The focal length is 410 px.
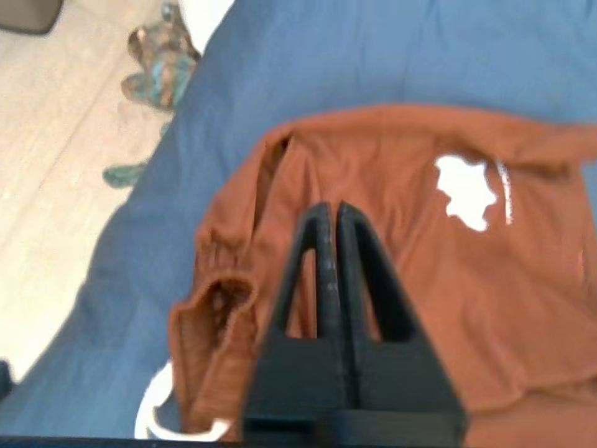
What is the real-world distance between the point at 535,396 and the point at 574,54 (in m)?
0.40

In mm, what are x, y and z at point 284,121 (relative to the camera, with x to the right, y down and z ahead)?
(-13, -90, 354)

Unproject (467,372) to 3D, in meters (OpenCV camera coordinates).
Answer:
(0.139, 0.122, 0.328)

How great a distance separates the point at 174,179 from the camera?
0.34 m

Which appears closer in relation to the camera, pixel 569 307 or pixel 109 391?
pixel 109 391

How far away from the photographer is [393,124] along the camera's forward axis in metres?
0.34

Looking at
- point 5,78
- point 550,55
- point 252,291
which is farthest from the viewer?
point 5,78

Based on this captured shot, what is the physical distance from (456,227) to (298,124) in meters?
0.17

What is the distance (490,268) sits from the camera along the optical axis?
0.37 metres

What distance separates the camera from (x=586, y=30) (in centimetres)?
49.9

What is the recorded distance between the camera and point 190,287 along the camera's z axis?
29.5 centimetres

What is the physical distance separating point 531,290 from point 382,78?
0.25m

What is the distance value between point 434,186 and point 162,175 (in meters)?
0.24

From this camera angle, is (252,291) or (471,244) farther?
(471,244)

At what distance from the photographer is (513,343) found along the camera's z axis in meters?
0.35

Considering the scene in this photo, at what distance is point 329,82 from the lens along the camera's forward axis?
14.92 inches

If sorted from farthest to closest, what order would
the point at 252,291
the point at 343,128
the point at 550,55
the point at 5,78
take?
the point at 5,78, the point at 550,55, the point at 343,128, the point at 252,291

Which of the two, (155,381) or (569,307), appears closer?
(155,381)

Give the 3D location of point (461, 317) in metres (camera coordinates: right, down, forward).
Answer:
(0.137, 0.079, 0.338)

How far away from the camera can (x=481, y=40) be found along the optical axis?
0.45 m

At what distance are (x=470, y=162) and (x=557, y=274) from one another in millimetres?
143

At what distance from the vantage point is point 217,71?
14.95 inches

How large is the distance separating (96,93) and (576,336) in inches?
38.61
